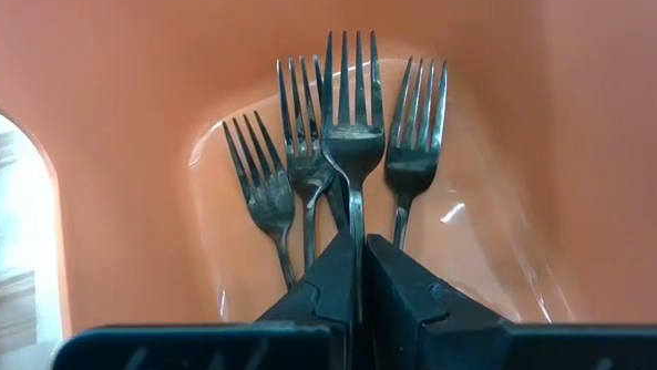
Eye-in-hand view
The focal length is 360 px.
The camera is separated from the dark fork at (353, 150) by 4.6 in.
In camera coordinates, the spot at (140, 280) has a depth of 5.3 in.
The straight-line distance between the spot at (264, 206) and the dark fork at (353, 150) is 2.9 in.
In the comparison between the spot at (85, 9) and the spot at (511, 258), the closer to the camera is the spot at (85, 9).
